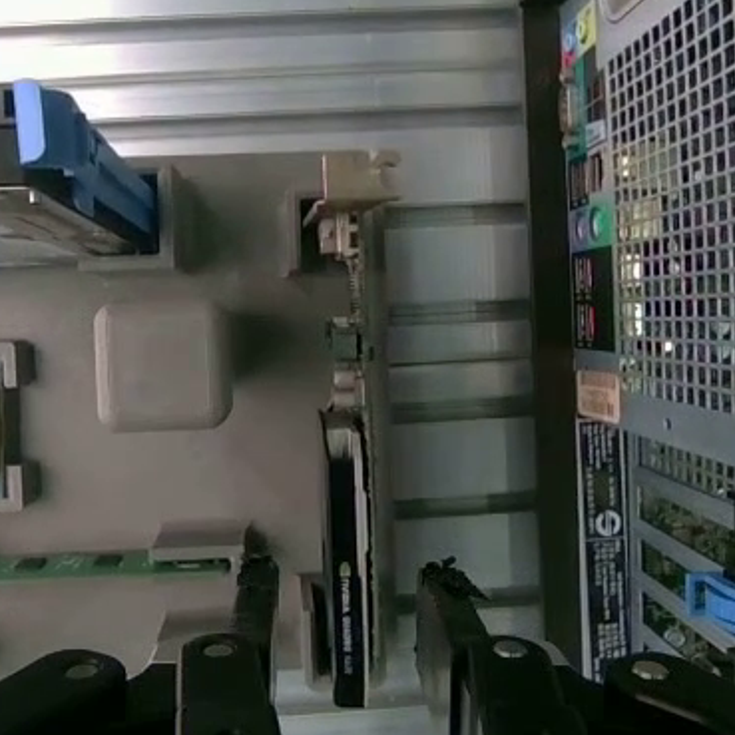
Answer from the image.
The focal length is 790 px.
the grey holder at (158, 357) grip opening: 3 cm
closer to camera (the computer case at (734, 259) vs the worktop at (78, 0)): The computer case
